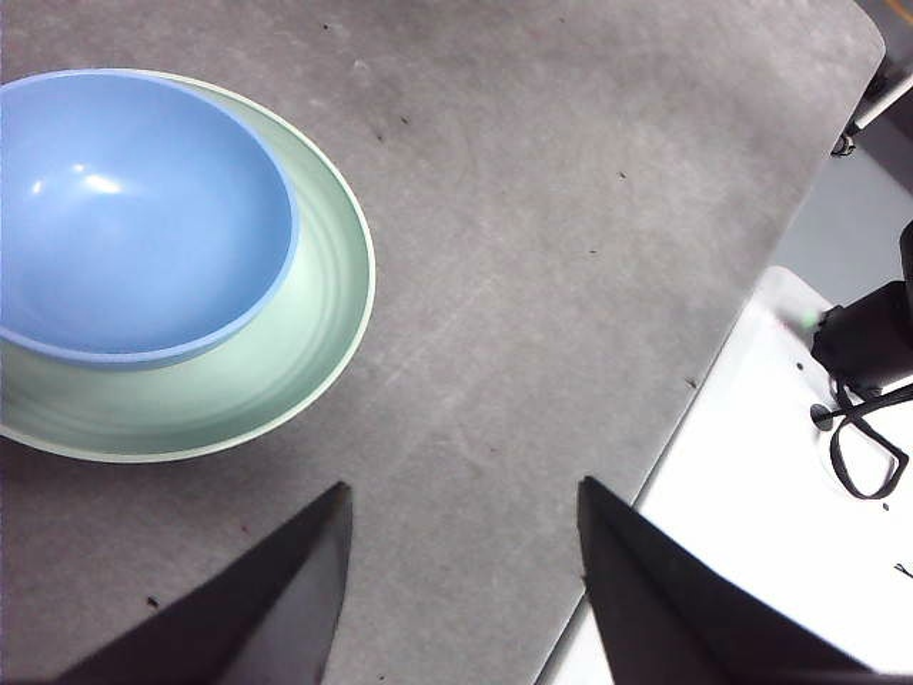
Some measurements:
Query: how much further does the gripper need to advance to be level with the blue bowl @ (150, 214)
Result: The blue bowl @ (150, 214) is 7.4 in ahead.
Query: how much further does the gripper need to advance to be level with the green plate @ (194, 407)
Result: The green plate @ (194, 407) is 5.6 in ahead.
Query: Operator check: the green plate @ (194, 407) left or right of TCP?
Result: Hmm, left.
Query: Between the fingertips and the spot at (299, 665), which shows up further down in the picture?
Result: In the picture, the spot at (299, 665) appears further down.
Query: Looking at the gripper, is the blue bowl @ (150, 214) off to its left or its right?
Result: Left, no doubt.
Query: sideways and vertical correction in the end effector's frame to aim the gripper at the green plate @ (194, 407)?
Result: Shift 4.5 in left and 2.0 in down.
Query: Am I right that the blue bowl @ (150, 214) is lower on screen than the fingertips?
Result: No.
